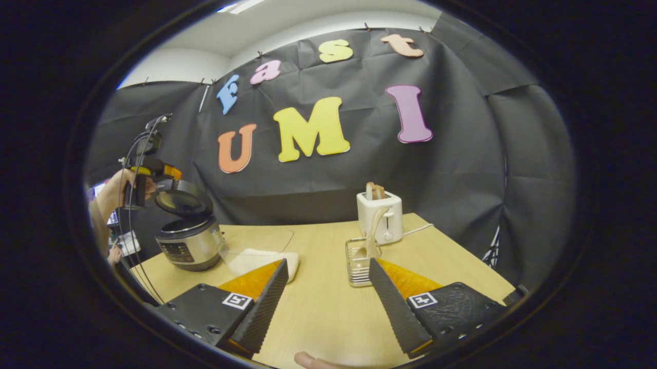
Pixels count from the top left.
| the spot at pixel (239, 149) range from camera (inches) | 33.4 |
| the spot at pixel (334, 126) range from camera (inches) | 26.4 |
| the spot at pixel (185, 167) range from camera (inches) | 35.6 |
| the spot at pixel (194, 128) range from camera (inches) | 35.0 |
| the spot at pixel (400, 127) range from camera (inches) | 22.6 |
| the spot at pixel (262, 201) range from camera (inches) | 34.1 |
